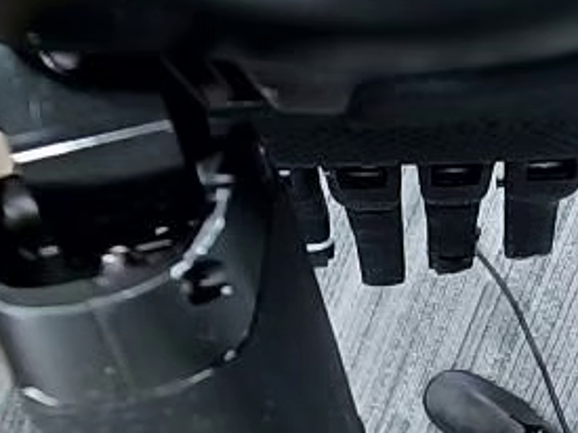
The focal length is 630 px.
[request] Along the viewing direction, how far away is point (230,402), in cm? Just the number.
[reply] 6.6
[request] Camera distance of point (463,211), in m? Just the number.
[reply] 0.149
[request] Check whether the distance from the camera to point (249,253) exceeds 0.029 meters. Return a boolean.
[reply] True
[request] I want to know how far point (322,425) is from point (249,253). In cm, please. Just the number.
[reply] 2.4
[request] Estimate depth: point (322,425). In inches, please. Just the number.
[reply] 2.9
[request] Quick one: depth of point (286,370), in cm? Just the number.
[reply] 6.9
